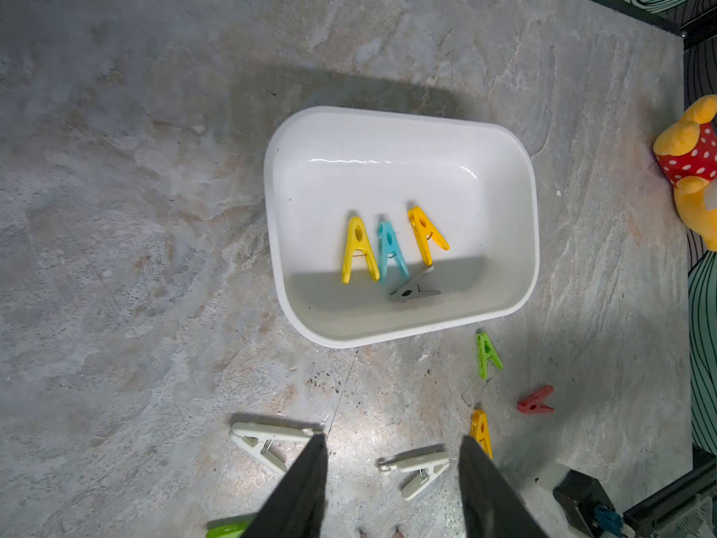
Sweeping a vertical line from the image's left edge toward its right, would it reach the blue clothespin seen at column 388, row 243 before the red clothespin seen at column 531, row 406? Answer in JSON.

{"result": "yes"}

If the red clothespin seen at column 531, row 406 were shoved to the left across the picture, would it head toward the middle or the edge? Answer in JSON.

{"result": "the middle"}

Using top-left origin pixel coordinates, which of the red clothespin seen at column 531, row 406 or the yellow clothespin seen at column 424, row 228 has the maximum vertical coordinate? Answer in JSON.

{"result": "the red clothespin"}

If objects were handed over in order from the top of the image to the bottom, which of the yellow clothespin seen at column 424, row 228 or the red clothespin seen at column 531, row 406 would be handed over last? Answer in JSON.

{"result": "the red clothespin"}

